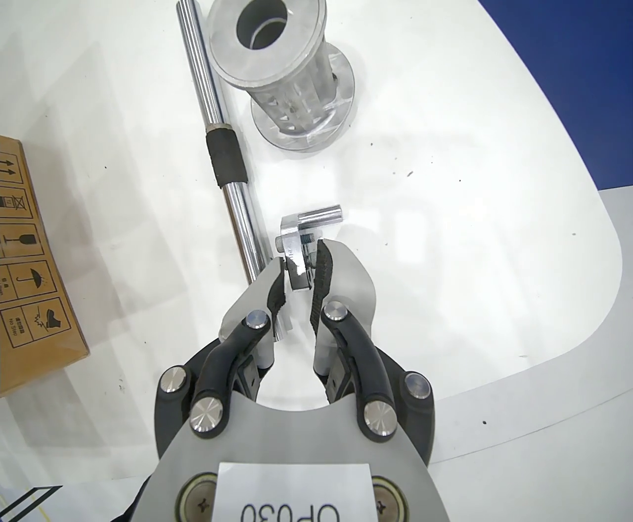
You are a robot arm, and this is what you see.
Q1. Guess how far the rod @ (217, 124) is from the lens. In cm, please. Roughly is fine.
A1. 14 centimetres

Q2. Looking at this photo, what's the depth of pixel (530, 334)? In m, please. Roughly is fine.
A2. 0.12 metres

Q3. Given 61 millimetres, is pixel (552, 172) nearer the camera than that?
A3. no

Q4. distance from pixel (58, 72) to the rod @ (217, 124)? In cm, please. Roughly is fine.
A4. 20 centimetres

